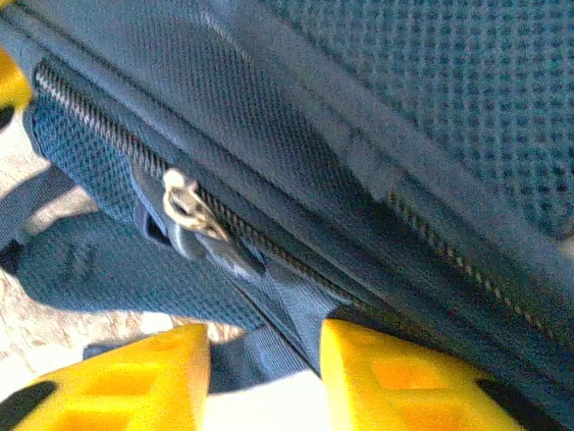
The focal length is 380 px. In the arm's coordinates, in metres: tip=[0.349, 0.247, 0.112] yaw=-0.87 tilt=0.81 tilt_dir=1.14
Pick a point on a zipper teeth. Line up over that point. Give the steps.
Zipper teeth: at (93, 122)
Spot straight below the gripper: (349, 322)
Offset right in the picture ≈ -0.024 m
Offset up in the picture ≈ 0.048 m
Picture right, in the arm's axes = (cos(yaw), sin(yaw)) = (cos(-0.87), sin(-0.87)) = (0.645, -0.764)
Picture up, in the arm's axes = (-sin(yaw), cos(yaw)) = (0.764, 0.645)
Move = offset right · picture right + offset up · picture up = -0.024 · (0.645, -0.764) + 0.048 · (0.764, 0.645) = (0.021, 0.049) m
New position = tip + move = (0.349, 0.247) + (0.021, 0.049) = (0.370, 0.296) m
Length of the move = √(0.021² + 0.049²) = 0.053 m
Lined up before moving (within 0.02 m)? 0.053 ≥ 0.02, so no
